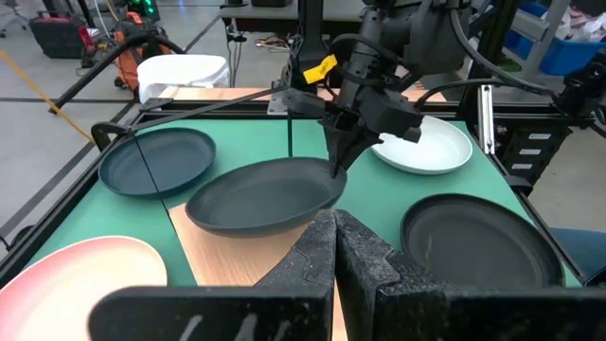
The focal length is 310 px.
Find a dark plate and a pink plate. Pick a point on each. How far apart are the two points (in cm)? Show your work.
Dark plate: at (266, 197), depth ≈ 38.8 cm
Pink plate: at (49, 297), depth ≈ 36.0 cm
Difference in the image plane ≈ 28.0 cm
Depth difference = 38.8 - 36.0 = 2.8 cm
Distance = √(difference in the image plane² + depth difference²) = √(28.0² + 2.8²) = 28.1 cm
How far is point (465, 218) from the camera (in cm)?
45.7
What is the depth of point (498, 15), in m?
0.548
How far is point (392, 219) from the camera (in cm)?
46.1
